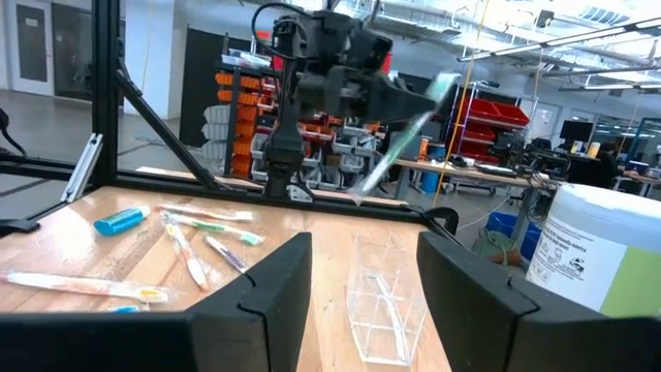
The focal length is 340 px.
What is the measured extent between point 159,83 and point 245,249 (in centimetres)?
510.3

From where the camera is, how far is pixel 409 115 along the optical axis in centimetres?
40.0

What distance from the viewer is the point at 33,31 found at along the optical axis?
14.353ft

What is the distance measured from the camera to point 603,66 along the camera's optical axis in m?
4.81

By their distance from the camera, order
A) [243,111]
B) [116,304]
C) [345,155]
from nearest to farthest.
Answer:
1. [116,304]
2. [345,155]
3. [243,111]

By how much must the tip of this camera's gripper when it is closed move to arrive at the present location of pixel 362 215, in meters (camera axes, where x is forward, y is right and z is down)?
(0.680, 0.060, 0.046)

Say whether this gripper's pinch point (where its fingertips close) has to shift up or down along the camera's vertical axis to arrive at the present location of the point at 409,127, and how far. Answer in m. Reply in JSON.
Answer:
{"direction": "up", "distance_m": 0.093}

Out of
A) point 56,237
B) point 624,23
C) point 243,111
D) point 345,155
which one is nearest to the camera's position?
point 56,237

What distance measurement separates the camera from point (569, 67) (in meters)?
4.91

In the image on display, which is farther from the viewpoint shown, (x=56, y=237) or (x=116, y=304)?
(x=56, y=237)

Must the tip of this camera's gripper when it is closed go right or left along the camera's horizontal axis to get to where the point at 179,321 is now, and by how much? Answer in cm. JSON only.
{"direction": "left", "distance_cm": 2.6}

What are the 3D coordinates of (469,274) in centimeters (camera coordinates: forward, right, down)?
(7.4, 3.1, 1.9)

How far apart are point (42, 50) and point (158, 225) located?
5621 mm

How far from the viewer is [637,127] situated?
16.098 ft

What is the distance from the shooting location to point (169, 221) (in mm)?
581

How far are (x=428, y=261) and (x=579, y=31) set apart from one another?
224.85 inches

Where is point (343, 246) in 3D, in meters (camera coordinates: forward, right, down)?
(0.610, 0.021, 0.106)

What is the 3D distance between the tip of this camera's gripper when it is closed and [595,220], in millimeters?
263

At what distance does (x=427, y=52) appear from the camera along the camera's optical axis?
16.316ft

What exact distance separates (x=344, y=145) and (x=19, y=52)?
4919 millimetres

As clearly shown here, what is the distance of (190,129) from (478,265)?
4822mm

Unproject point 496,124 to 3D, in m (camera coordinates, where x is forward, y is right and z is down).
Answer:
(4.103, 2.031, -0.786)

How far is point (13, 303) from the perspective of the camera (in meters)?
0.33

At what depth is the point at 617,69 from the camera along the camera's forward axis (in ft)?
15.68

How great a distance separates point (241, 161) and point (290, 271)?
9.253ft

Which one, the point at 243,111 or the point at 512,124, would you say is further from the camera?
the point at 512,124

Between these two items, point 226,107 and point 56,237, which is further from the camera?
point 226,107
